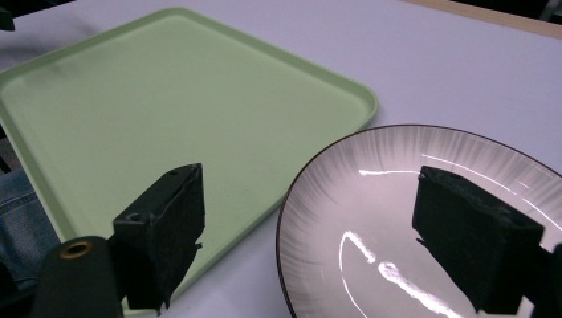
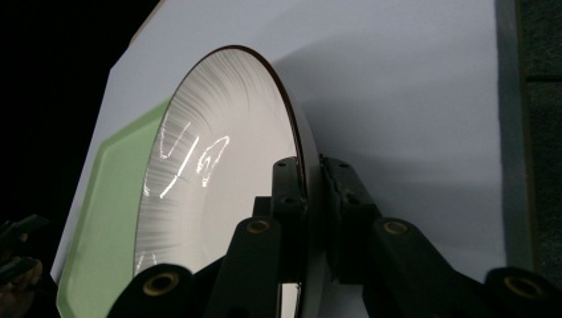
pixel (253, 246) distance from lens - 61 millimeters
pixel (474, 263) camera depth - 86 millimeters
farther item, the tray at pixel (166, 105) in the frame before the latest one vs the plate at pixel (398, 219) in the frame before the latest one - the tray
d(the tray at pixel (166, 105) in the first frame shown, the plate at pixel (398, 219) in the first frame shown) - 245 millimeters
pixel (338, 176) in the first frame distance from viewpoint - 206 millimeters
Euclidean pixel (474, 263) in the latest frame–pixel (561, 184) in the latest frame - 674 millimeters
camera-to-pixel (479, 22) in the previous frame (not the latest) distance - 360 millimeters
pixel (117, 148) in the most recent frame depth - 449 millimeters
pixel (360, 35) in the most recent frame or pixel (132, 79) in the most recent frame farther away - pixel (132, 79) in the most recent frame
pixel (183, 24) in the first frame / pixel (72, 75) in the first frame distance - 162 millimeters
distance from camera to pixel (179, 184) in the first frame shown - 79 millimeters
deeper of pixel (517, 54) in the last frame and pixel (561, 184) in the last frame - pixel (561, 184) in the last frame
